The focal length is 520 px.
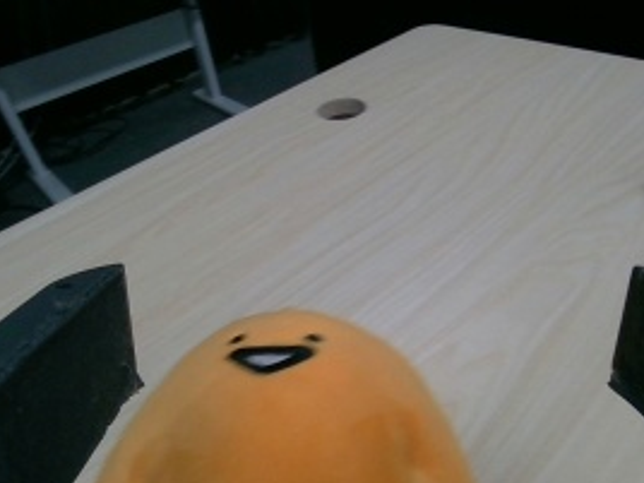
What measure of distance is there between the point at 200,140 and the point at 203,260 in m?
0.19

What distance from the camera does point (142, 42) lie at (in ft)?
6.84

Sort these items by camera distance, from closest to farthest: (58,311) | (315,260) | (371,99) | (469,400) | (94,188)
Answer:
(58,311) → (469,400) → (315,260) → (94,188) → (371,99)

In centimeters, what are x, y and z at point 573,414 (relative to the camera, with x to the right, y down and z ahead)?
(12.1, 8.3, 24.6)

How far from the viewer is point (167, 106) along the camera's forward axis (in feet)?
7.61

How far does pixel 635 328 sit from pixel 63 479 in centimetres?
9.3

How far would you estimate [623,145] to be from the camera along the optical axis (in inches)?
16.34

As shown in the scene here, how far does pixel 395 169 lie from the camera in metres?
0.43

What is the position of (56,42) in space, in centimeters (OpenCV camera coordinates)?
(-105.1, -79.0, 207.6)

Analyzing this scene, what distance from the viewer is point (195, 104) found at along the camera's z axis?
7.528ft

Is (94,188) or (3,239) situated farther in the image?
(94,188)

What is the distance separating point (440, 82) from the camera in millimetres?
546

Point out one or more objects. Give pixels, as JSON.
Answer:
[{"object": "toy", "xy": [284, 443]}]

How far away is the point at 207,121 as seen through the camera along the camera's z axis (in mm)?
2157

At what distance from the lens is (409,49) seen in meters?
0.63

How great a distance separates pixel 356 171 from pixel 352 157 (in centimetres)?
2.5

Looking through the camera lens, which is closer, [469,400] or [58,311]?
[58,311]

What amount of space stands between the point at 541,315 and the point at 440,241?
86 millimetres
